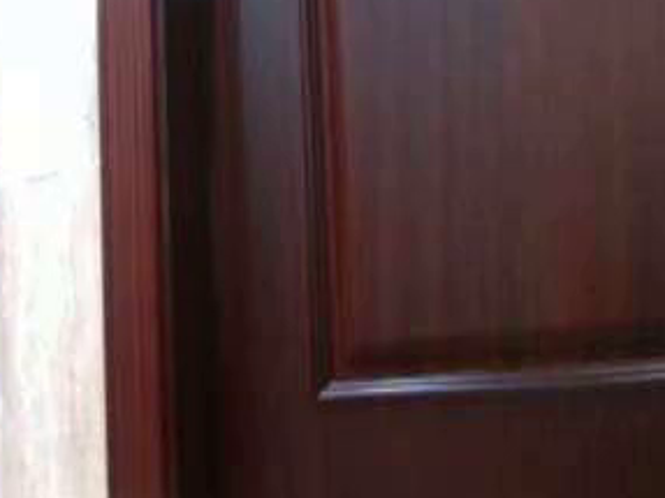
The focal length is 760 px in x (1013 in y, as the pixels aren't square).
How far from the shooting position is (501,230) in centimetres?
77.7

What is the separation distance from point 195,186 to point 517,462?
0.410 m

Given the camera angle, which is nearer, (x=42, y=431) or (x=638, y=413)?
(x=638, y=413)

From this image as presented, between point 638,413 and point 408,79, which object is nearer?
point 638,413

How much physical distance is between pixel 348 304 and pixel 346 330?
0.82 inches

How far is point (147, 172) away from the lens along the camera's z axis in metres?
0.789

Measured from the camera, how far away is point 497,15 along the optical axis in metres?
0.795

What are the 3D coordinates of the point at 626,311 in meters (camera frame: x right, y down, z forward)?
(0.275, 0.045, 0.731)

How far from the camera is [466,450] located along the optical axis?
2.531ft

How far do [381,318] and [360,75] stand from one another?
202mm

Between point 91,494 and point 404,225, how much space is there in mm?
408

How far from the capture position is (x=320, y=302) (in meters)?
0.834

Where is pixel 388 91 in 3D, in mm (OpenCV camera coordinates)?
(57, -127, 827)

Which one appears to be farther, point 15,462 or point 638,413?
point 15,462

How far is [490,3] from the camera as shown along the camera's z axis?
79.8 centimetres

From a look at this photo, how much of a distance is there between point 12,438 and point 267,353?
314mm

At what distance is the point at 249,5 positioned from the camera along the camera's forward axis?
88.7cm

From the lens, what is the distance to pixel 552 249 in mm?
759

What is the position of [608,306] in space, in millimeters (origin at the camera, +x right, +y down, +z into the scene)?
(260, 42, 737)

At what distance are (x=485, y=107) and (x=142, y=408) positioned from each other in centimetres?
42.5

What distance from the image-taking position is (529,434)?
2.465 feet
